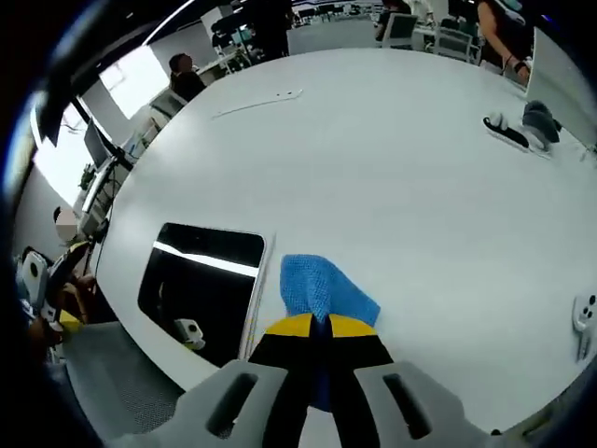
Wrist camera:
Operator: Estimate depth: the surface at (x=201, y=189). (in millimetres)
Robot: 292
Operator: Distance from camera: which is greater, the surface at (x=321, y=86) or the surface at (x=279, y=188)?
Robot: surface at (x=321, y=86)
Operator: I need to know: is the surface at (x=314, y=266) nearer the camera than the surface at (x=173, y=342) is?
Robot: yes
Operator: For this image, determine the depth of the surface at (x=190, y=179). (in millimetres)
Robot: 320
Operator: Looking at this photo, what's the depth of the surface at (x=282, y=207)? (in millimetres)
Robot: 229
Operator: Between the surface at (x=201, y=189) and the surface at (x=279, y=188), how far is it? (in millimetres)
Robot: 151
